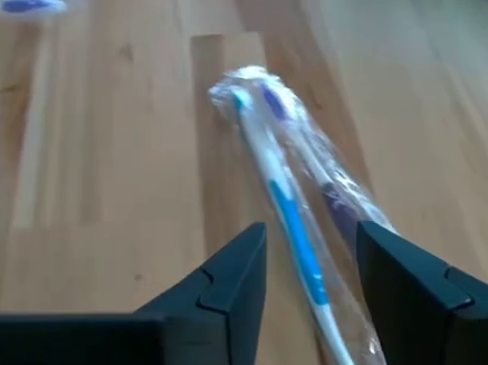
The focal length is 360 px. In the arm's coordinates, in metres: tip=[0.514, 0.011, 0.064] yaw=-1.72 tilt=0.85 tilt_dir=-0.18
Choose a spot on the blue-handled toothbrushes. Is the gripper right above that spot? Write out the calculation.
Blue-handled toothbrushes: pixel (293, 245)
Going straight down, the gripper lands at: (303, 276)
Error right in the image ~ -0.004 m
Error up in the image ~ 0.015 m
Image right, in the arm's axes = (cos(yaw), sin(yaw)) = (cos(-1.72), sin(-1.72)) = (-0.149, -0.989)
Image up, in the arm's axes = (-sin(yaw), cos(yaw)) = (0.989, -0.149)
Move = error right * image right + error up * image up = -0.004 * (-0.149, -0.989) + 0.015 * (0.989, -0.149) = (0.015, 0.002) m
New position = tip + move = (0.514, 0.011) + (0.015, 0.002) = (0.529, 0.013) m
Distance to move = sqrt(0.015**2 + 0.002**2) = 0.015 m
Lined up (within 0.02 m)? 0.015 < 0.02, so yes
